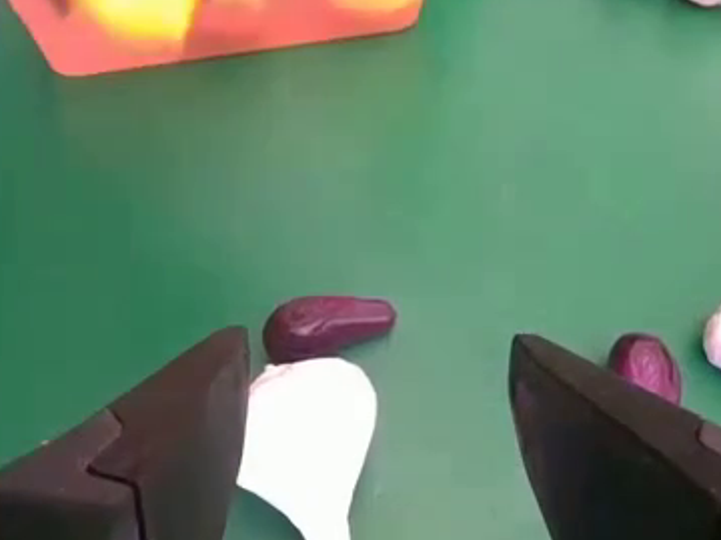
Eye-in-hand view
As the crow flies, the white garlic bulb @ x=307, y=447 to the point at x=459, y=217 is 151 millimetres.
The photo places the point at x=39, y=129 at a depth of 357 millimetres.
A string stretched from the point at x=451, y=285 to the point at x=55, y=297 would measure 183 millimetres.
Seen from the camera, the white garlic bulb @ x=307, y=447 lies at a depth of 220 millimetres.
The point at x=455, y=189 is at a depth of 336 millimetres.
From where the picture was taken, the point at x=297, y=167 is about 342 millimetres away.
